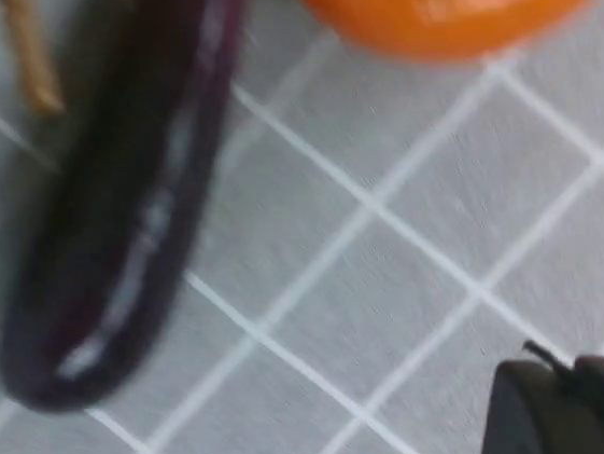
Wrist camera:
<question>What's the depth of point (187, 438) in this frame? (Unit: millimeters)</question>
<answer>279 millimeters</answer>
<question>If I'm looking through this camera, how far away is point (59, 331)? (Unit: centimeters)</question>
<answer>22.8 centimeters</answer>
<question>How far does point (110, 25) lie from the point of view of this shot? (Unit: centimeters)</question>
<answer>25.8 centimeters</answer>
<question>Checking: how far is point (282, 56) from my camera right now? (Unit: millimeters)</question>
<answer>266 millimeters</answer>
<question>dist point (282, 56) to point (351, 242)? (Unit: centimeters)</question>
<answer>5.5 centimeters</answer>
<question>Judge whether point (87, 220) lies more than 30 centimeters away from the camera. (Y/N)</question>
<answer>N</answer>
